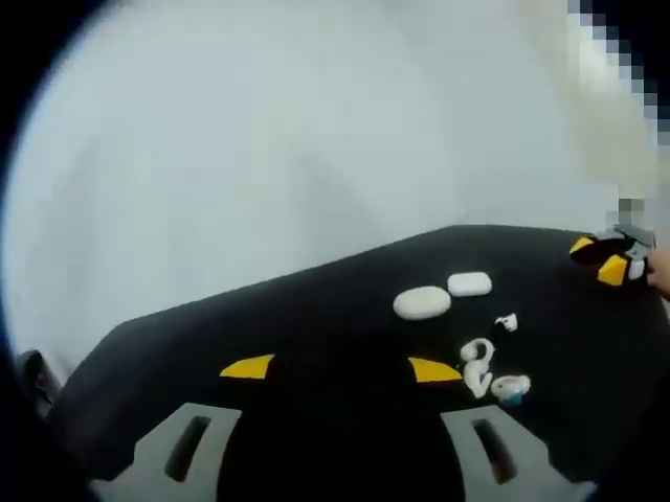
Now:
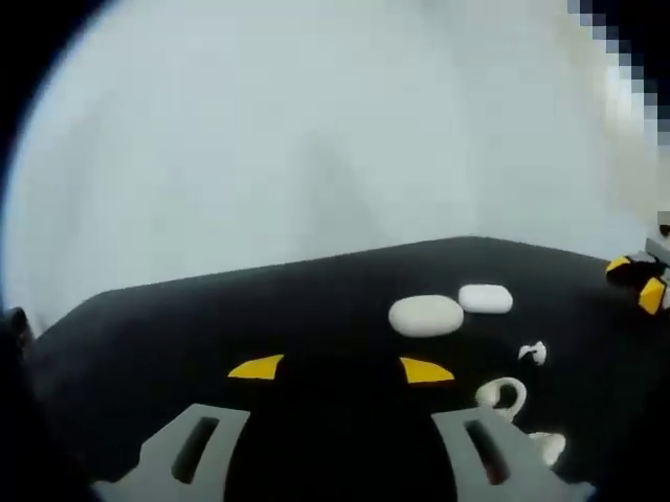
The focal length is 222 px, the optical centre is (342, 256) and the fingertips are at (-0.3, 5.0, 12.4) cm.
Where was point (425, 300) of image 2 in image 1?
[419, 291]
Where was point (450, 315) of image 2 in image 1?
[440, 301]
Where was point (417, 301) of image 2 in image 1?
[412, 293]
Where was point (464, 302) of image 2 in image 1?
[451, 289]
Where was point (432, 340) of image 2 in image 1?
[425, 322]
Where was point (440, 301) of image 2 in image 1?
[431, 291]
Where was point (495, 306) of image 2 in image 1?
[478, 290]
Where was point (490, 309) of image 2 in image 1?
[473, 292]
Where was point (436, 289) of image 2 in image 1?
[427, 280]
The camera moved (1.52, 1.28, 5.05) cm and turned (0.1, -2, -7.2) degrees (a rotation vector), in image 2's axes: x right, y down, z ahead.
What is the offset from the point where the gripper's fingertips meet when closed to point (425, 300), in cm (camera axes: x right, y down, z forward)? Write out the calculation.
Same point in image 1: (419, 291)
Lens distortion: small
Corrected for the turn = (419, 291) rotated by (-0.1, 2, 7.2) degrees = (423, 302)
Shift in x = 423 - 425 = -2 px, too small to triangulate
Estimated depth ~ 17.4 cm
Right of the camera ~ 6.9 cm
Down from the camera ~ 3.7 cm
From the fingertips = (right, down, depth) - fingertips = (6.9, 3.7, 17.4) - (-0.3, 5.0, 12.4) = (7.2, -1.3, 5.0) cm
Between the fingers? no
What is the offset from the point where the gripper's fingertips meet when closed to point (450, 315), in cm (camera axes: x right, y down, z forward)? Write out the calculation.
Same point in image 1: (440, 301)
Lens distortion: too large to triangulate
Estimated depth ~ 15.8 cm
Right of the camera ~ 8.6 cm
Down from the camera ~ 4.7 cm
From the fingertips = (right, down, depth) - fingertips = (8.6, 4.7, 15.8) - (-0.3, 5.0, 12.4) = (8.9, -0.3, 3.4) cm
Between the fingers? no
